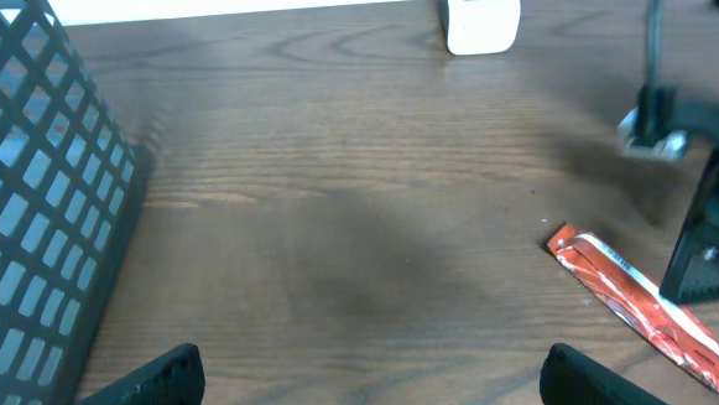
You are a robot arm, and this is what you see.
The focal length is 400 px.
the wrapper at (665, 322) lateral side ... Right
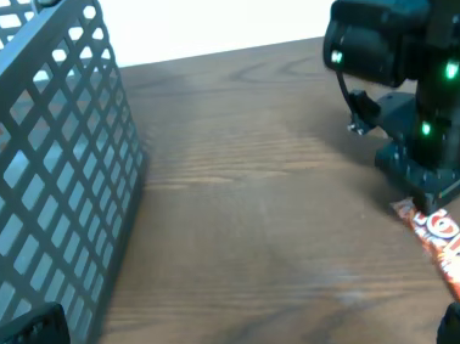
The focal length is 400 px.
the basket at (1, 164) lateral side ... Left
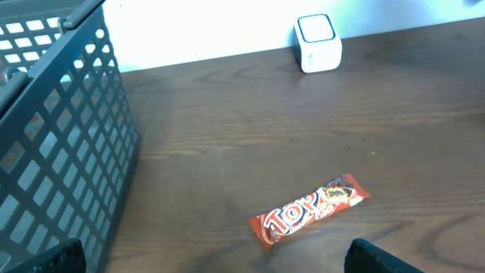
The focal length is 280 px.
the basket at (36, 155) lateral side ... Left
